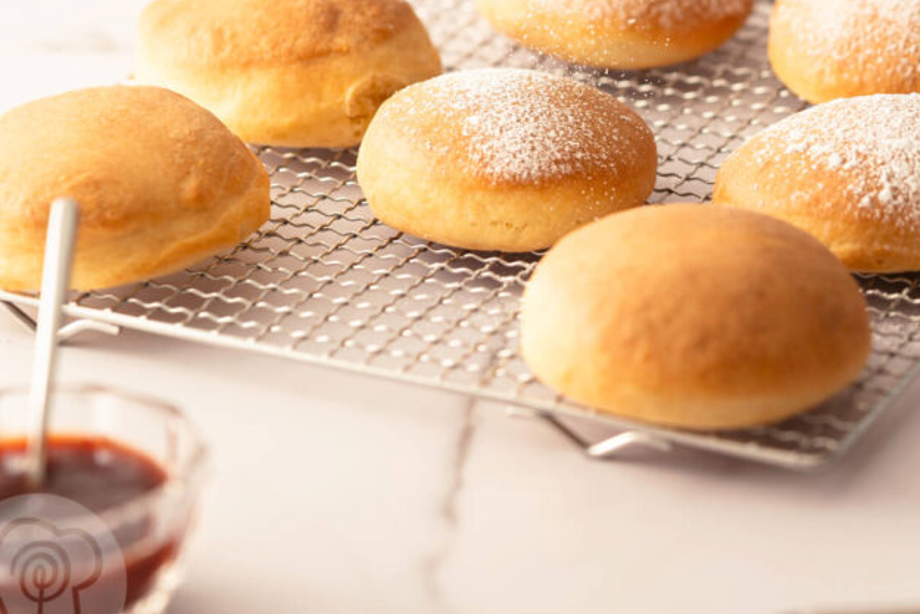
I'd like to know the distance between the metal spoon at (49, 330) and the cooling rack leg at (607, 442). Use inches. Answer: Looks like 6.0 inches.
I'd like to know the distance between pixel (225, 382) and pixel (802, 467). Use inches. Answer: Looks like 6.7 inches.
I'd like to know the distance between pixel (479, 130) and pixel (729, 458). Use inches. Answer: Looks like 5.9 inches.
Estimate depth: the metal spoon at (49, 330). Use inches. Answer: Somewhere near 25.8 inches.
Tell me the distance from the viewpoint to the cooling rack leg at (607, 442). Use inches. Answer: About 27.9 inches.
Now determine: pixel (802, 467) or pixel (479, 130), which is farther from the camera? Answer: That would be pixel (479, 130).
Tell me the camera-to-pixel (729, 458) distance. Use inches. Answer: Pixel (729, 458) sits about 28.1 inches away.
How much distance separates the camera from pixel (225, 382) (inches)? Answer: Close to 29.5 inches.
